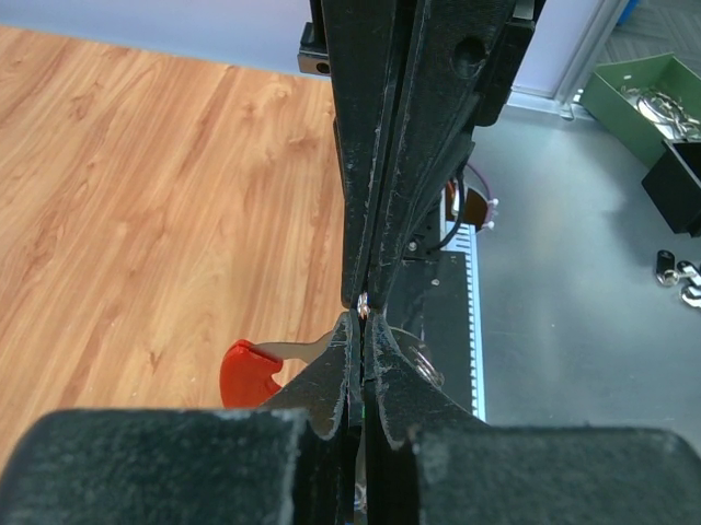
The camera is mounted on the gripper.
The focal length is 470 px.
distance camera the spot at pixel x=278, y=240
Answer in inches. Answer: 22.6 in
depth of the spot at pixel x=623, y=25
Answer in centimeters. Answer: 284.3 cm
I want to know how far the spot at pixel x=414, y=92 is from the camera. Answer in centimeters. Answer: 12.1 cm
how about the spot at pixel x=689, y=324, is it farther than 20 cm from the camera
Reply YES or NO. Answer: YES
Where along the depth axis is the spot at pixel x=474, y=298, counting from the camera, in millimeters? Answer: 551 mm
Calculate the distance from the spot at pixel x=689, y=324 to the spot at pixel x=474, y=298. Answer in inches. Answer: 10.8 in
